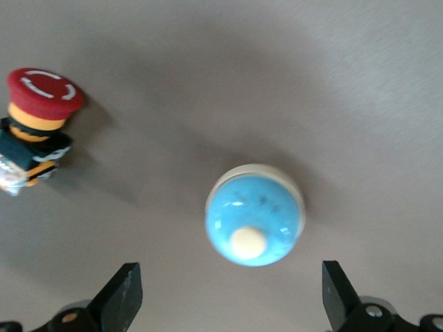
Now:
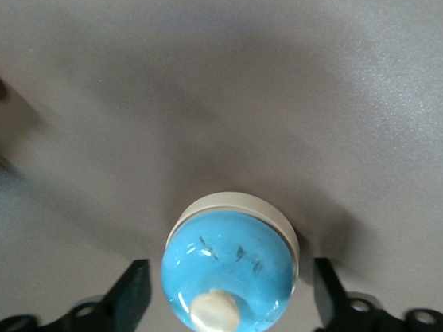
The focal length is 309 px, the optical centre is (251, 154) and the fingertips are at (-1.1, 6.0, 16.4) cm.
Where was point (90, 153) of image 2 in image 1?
[148, 142]
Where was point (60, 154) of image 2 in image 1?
[127, 143]
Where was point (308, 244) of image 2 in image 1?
[309, 198]
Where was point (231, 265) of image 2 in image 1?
[257, 208]
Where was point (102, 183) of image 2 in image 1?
[157, 164]
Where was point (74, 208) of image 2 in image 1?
[136, 184]
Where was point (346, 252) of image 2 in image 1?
[333, 204]
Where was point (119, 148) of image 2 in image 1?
[169, 137]
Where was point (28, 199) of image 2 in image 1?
[102, 180]
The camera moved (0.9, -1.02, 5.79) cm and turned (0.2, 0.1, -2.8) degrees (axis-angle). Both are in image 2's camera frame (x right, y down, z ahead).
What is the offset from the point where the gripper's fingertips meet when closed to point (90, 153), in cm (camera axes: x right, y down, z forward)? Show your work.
In image 1: (148, 142)
Lens distortion: small
Corrected for the turn = (148, 142) rotated by (-0.2, -0.1, 2.8) degrees = (148, 138)
Shift in x = 148 - 90 = 58 px
Pixels from centre = 148 - 251 = -103 px
Depth = (focal length · move right - pixels from centre · move ahead) / shift = (309 · 0.9 - (-103) · 5.79) / 58 = (278.1 - (-596.37)) / 58 = 874.47 / 58 = 15.1 cm
Right of the camera = (x - centre x) · depth / focal length = (90 - 251) · 15.1 / 309 = -7.9 cm
Down from the camera = (y - centre y) · depth / focal length = (153 - 154) · 15.1 / 309 = 0.0 cm
Offset = (right, down, depth) - fingertips = (-7.9, 0.0, 15.1) - (-1.1, 6.0, 16.4) = (-6.8, -6.0, -1.3) cm
Between the fingers? no
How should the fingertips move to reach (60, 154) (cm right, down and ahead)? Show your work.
In image 1: (127, 143)
Lens distortion: small
Corrected for the turn = (127, 143) rotated by (-0.2, -0.1, 2.8) degrees = (127, 138)
Shift in x = 127 - 60 = 67 px
Pixels from centre = 127 - 251 = -124 px
Depth = (focal length · move right - pixels from centre · move ahead) / shift = (309 · 0.9 - (-124) · 5.79) / 67 = (278.1 - (-717.96)) / 67 = 996.06 / 67 = 14.9 cm
Right of the camera = (x - centre x) · depth / focal length = (60 - 251) · 14.9 / 309 = -9.2 cm
Down from the camera = (y - centre y) · depth / focal length = (154 - 154) · 14.9 / 309 = 0.0 cm
Offset = (right, down, depth) - fingertips = (-9.2, 0.0, 14.9) - (-1.1, 6.0, 16.4) = (-8.1, -6.0, -1.5) cm
Between the fingers? no
